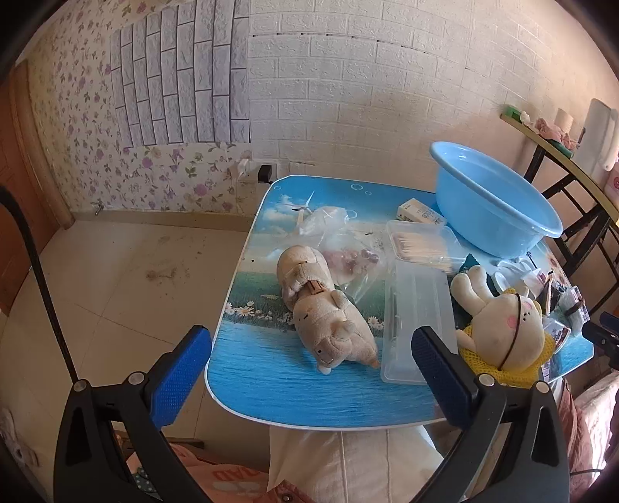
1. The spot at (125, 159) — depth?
798 millimetres
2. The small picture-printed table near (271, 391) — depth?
158 millimetres
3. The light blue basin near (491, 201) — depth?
202 millimetres
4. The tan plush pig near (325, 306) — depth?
164 millimetres
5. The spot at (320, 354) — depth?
155 millimetres
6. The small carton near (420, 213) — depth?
290 millimetres
